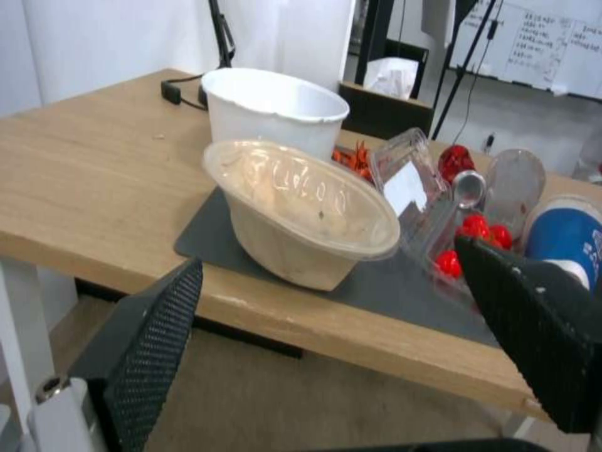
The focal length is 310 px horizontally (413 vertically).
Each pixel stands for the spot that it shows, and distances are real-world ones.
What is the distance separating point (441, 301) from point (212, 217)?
0.254 metres

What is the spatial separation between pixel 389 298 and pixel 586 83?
9.649 feet

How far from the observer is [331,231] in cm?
31.8

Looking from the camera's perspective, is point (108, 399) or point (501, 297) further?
point (501, 297)

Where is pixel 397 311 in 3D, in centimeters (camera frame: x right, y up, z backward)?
(9.1, -5.6, -28.9)

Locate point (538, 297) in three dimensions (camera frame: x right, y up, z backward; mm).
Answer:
(61, -13, -78)

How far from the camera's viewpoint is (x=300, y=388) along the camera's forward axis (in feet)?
3.488

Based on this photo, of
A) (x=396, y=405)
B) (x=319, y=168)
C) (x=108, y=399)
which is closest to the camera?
(x=108, y=399)

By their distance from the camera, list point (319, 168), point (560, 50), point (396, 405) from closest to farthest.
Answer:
point (319, 168) < point (396, 405) < point (560, 50)

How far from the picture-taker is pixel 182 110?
59.6 cm

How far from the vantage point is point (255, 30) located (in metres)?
0.764

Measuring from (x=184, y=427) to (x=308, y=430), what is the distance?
0.377 m

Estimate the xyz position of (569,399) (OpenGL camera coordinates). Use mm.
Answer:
(63, -29, -72)

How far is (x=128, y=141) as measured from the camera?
0.455 m

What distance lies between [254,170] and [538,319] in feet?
0.968

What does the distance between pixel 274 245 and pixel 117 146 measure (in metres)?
0.314

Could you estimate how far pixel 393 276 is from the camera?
0.328 m

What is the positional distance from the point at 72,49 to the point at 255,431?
98.2 centimetres

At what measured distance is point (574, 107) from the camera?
2.495 m

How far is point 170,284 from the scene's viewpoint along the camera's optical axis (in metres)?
0.093

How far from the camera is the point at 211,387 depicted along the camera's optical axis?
1003mm

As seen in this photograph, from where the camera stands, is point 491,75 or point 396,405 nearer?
point 396,405

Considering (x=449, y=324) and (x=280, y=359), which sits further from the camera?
(x=280, y=359)
